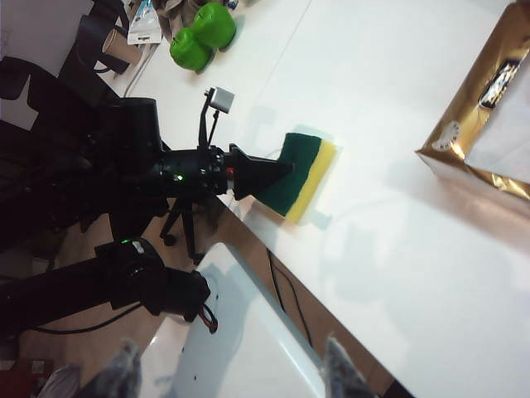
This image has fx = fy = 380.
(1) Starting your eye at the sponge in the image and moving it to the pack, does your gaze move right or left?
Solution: right
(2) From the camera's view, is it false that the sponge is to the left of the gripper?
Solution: yes
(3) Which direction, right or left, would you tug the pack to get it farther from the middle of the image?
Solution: right
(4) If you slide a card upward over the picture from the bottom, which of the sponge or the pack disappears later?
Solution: the pack
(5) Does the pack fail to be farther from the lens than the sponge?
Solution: yes
